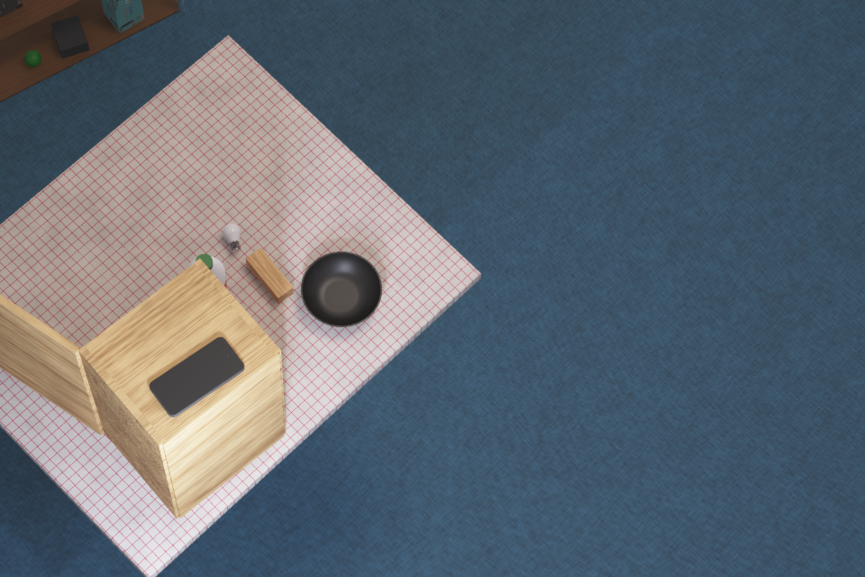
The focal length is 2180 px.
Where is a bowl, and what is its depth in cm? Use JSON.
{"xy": [341, 288], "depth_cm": 397.9}
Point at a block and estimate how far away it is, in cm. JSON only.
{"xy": [269, 275], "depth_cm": 395.4}
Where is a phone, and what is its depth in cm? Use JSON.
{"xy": [196, 377], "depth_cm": 344.9}
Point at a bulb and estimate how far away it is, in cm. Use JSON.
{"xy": [232, 236], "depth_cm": 398.1}
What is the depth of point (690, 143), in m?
5.123
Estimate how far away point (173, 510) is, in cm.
377.4
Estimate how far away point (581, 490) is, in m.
4.799
